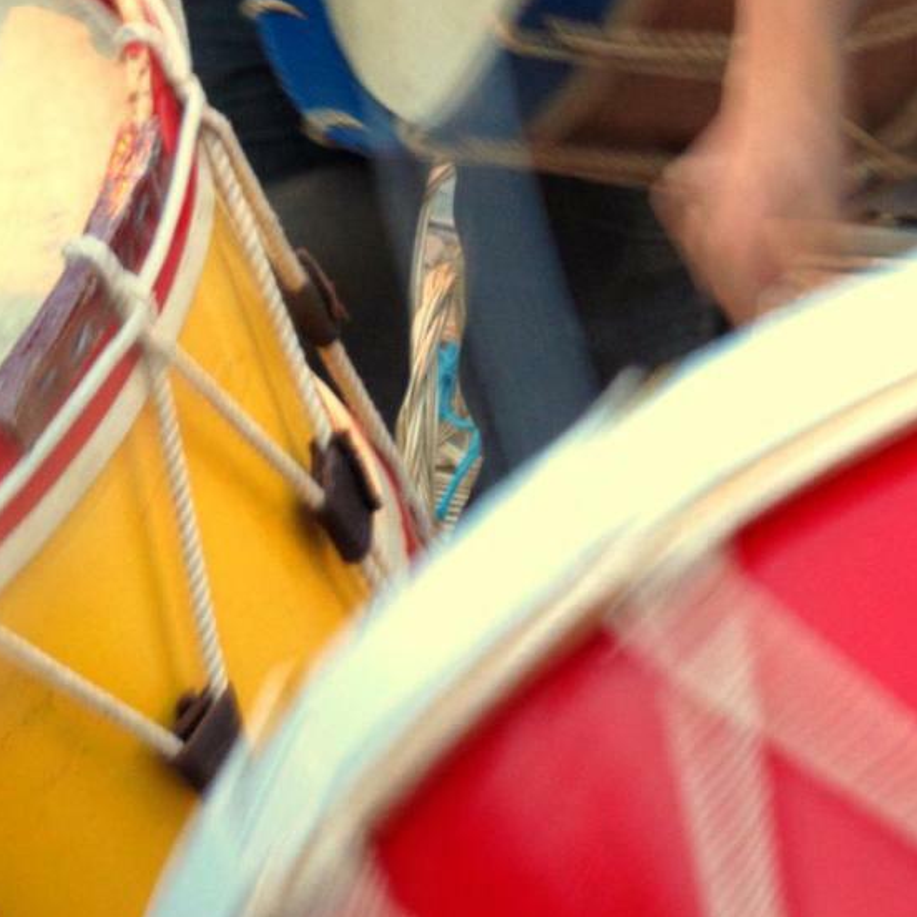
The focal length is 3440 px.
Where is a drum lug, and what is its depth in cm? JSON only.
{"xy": [346, 497], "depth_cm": 132.9}
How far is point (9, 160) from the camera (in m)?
1.315
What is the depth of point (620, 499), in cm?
89.8
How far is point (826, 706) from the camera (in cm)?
90.5
